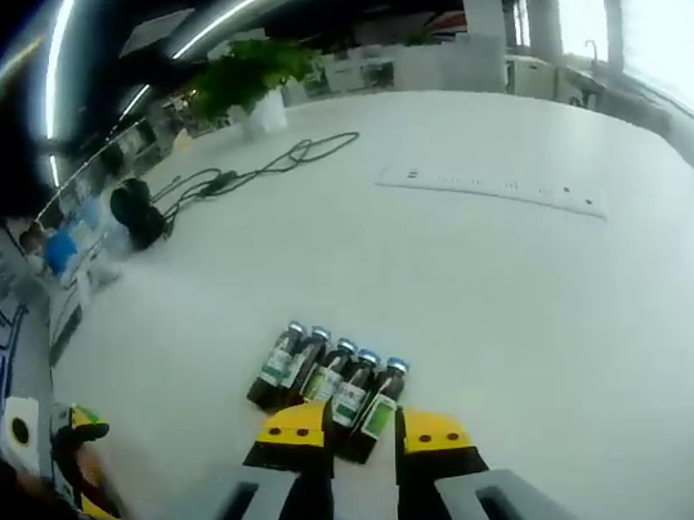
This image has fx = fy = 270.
Input: How far into the scene is the surface at (276,122), counting from the camera? [centimetres] Number only.
Output: 68.4
Input: Tell me how far into the scene the surface at (347,420) sits, measured from the camera. [centimetres] Number only.
Output: 13.6
Input: In this picture, how far from the camera is the surface at (370,258)? [centimetres] Number only.
Output: 24.7
